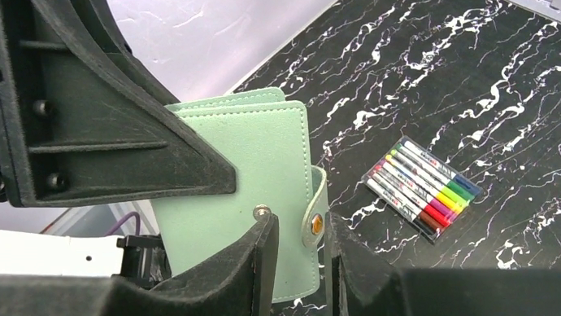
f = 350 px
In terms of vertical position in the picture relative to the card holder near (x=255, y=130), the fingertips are further down.
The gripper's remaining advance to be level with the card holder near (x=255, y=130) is 3.9 cm.
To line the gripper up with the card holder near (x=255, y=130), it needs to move 2.0 cm left.
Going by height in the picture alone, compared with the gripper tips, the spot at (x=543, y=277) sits lower.
